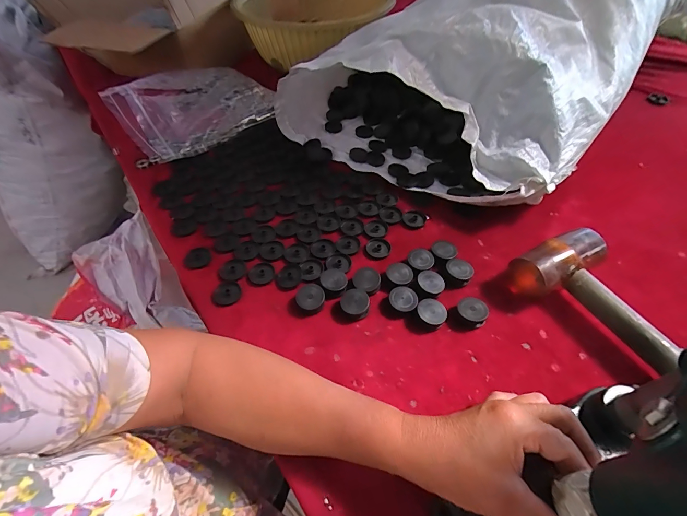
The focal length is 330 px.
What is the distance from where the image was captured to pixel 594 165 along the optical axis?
52.3 cm

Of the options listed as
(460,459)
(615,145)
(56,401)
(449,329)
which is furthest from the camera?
(615,145)

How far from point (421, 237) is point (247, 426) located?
0.312m

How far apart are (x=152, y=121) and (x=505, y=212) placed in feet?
1.949

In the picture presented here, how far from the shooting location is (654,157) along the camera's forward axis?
1.758ft

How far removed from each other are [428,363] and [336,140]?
424 millimetres

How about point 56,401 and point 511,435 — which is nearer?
point 56,401

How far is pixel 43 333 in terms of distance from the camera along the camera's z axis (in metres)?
0.205

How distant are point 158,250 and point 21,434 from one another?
0.786m

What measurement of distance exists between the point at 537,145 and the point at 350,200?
265 millimetres

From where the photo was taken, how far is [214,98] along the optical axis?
2.096 feet

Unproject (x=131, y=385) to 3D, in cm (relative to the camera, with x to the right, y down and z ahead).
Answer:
(-14.9, 9.0, 23.2)

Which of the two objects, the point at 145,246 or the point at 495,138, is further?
the point at 145,246

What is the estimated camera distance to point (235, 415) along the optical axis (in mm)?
266

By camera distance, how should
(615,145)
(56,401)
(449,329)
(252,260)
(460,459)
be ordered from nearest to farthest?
(56,401)
(460,459)
(449,329)
(252,260)
(615,145)

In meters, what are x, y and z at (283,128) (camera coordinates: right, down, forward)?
(-0.108, -0.234, 0.597)

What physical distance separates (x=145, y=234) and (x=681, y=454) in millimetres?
879

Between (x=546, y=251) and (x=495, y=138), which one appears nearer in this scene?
(x=546, y=251)

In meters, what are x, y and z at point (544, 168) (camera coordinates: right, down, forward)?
(0.264, -0.118, 0.433)

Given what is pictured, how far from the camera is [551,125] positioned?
0.433m

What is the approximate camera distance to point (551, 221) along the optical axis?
465 mm

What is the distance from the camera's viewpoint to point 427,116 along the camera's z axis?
0.574 metres

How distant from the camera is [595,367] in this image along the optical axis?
339mm
